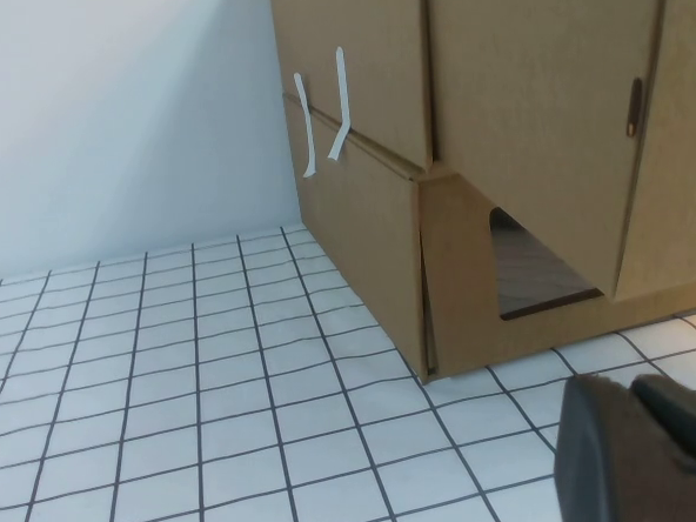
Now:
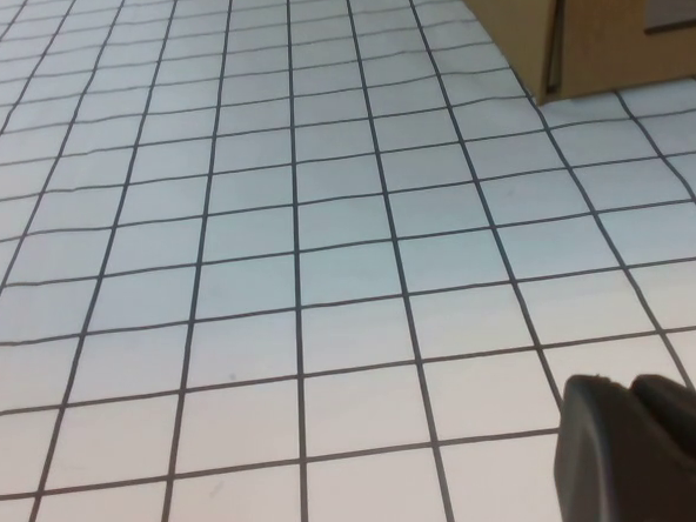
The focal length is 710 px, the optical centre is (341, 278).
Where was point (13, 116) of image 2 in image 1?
out of view
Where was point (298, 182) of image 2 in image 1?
[204, 484]
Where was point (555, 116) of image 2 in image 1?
[439, 395]
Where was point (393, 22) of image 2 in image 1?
[290, 311]
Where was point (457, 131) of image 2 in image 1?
[354, 415]
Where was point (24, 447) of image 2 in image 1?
out of view
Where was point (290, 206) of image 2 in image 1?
[197, 512]
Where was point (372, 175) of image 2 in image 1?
[276, 469]
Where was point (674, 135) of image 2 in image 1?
[542, 407]
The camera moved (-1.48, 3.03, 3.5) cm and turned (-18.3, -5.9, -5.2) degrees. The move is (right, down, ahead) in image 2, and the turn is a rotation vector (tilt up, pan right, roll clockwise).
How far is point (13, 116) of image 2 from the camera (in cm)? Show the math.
Same point in image 1: out of view, so can't triangulate
Depth ≈ 48.3 cm
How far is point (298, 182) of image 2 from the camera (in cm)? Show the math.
Same point in image 1: (204, 484)
Lens distortion: small
Corrected for the turn = (204, 484) rotated by (18.3, 5.9, 5.2) degrees = (276, 241)
Disparity in y = 241 - 182 = 59 px
Pixels from centre = 241 - 278 = -37 px
Depth = (focal length · move down - pixels from centre · move ahead) / disparity = (710 · 3.03 - (-37) · 3.5) / 59 = (2151.3 - (-129.5)) / 59 = 2280.8 / 59 = 38.7 cm
